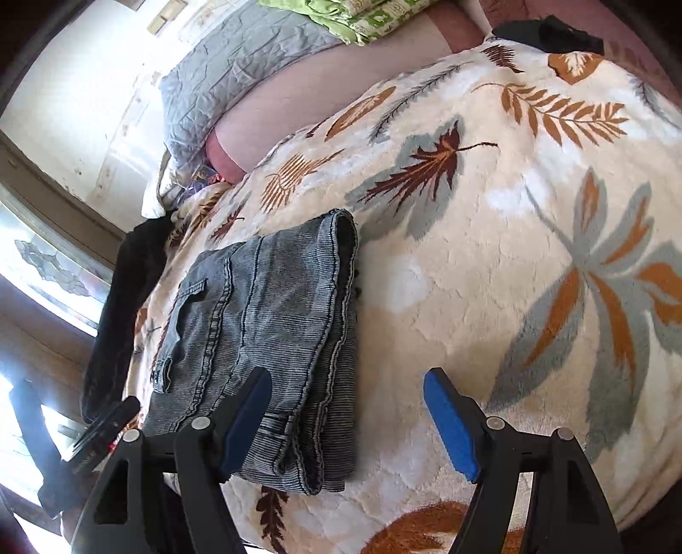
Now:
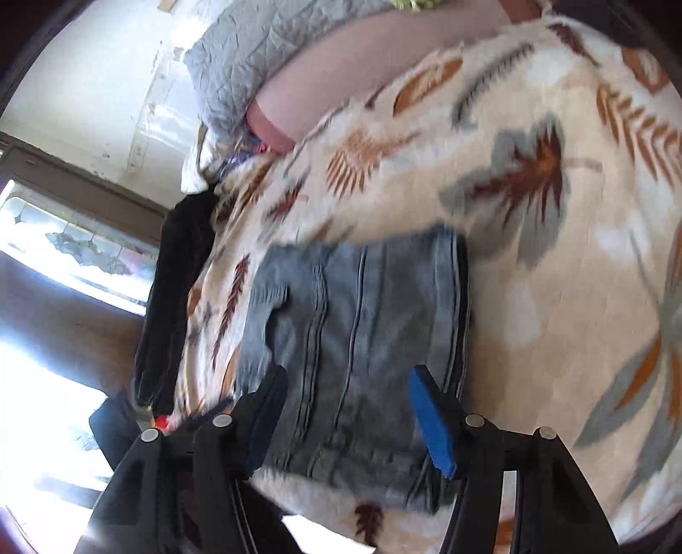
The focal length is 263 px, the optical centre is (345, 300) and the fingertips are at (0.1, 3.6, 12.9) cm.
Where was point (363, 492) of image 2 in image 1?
[245, 470]
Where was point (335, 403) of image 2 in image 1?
[226, 374]
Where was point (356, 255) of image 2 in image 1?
[255, 242]
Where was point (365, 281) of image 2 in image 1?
[258, 263]
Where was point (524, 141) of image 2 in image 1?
[428, 140]
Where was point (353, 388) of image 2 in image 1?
[241, 357]
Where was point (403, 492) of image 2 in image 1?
[267, 462]
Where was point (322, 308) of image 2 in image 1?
[227, 292]
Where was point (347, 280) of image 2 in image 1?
[246, 264]
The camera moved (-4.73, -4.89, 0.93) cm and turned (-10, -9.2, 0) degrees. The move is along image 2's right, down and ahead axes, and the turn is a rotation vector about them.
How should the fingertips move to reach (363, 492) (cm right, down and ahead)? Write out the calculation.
In image 1: (245, 470)
Lens distortion: too large to triangulate
Depth by eye ≈ 12.6 cm
Right of the camera ≈ 1.1 cm
Down from the camera ≈ 11.5 cm
From the fingertips = (right, down, depth) - fingertips = (1.1, 11.5, 12.6) - (0.1, 3.6, 12.9) = (1.0, 7.9, -0.3) cm
Between the fingers? no
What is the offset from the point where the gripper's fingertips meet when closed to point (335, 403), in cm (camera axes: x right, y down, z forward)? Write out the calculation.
In image 1: (226, 374)
Lens distortion: large, but it mostly cancels out here
Without the rotation = (226, 374) rotated by (10, 9.2, 0) degrees = (277, 324)
Parallax in y = 324 - 403 = -79 px
Pixels from centre = 324 - 300 = 24 px
Depth = (focal length · move down - pixels from centre · move ahead) / parallax = (263 · (-4.89) - 24 · 0.93) / (-79) = (-1286.07 - 22.32) / (-79) = -1308.39 / (-79) = 16.6 cm
Right of the camera ≈ -0.7 cm
Down from the camera ≈ 6.9 cm
From the fingertips = (right, down, depth) - fingertips = (-0.7, 6.9, 16.6) - (0.1, 3.6, 12.9) = (-0.8, 3.3, 3.7) cm
Between the fingers? no
